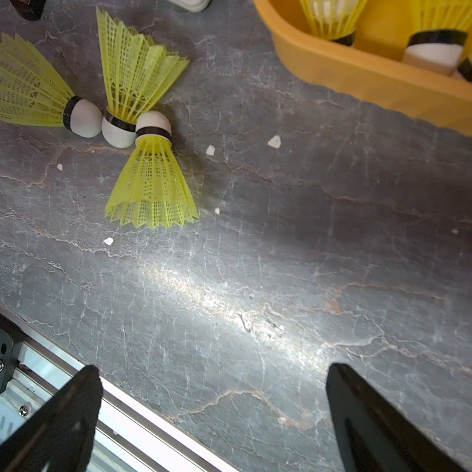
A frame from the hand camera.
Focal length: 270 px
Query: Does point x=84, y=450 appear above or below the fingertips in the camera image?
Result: below
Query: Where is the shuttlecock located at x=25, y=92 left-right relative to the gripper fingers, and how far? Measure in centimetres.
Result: left 14.2 cm
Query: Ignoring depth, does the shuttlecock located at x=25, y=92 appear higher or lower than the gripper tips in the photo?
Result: higher
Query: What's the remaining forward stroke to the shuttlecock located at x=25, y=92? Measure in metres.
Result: 0.155 m
